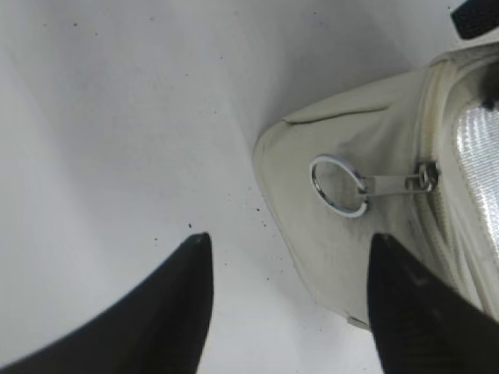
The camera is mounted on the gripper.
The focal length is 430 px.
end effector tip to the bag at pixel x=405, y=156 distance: 2.5 inches.
